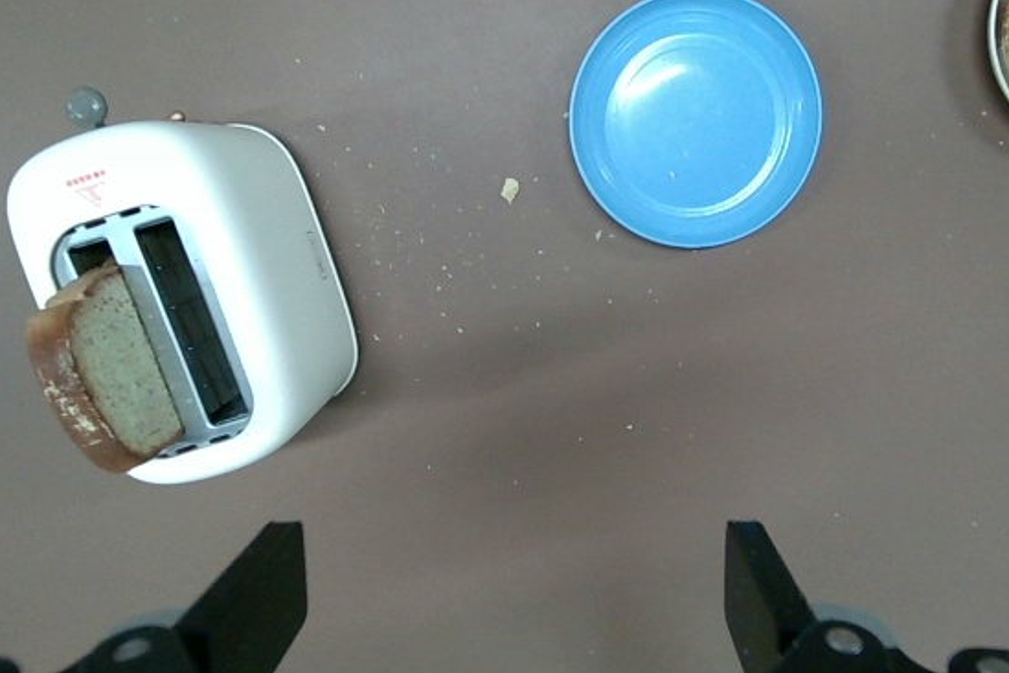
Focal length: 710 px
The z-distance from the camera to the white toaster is sixteen inches.
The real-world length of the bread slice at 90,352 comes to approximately four inches.
